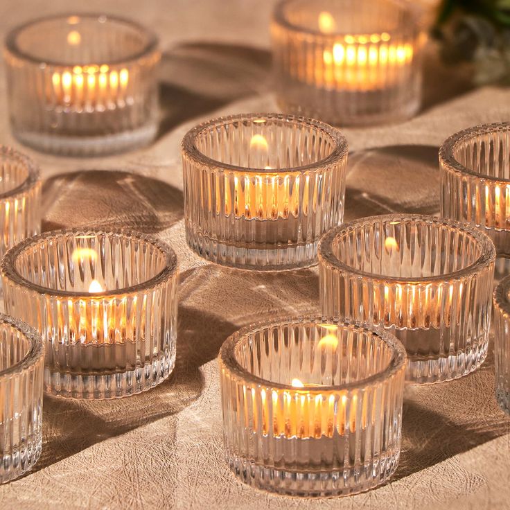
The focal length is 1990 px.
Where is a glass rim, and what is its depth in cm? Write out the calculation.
Pixel: (314, 319)
Endpoints: (220, 352), (405, 355)
Size in the image = sqrt((405 - 220)^2 + (355 - 352)^2) = 185 px
Physical size: about 5.3 cm
Depth = focal length * physical size / size in the image = 1990 * 5.3 / 185 = 57.0 cm
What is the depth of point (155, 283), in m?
0.605
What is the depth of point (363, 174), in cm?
75.3
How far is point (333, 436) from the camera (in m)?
0.557
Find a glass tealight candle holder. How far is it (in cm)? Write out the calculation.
Pixel: (312, 406)
Endpoints: (222, 391), (400, 420)
Size in the image = sqrt((400 - 222)^2 + (420 - 391)^2) = 180 px
Physical size: about 5.1 cm
Depth = focal length * physical size / size in the image = 1990 * 5.1 / 180 = 56.4 cm
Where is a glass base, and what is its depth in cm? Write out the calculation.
Pixel: (315, 478)
Endpoints: (238, 477), (393, 472)
Size in the image = sqrt((393 - 238)^2 + (477 - 472)^2) = 155 px
Physical size: about 4.4 cm
Depth = focal length * physical size / size in the image = 1990 * 4.4 / 155 = 56.5 cm
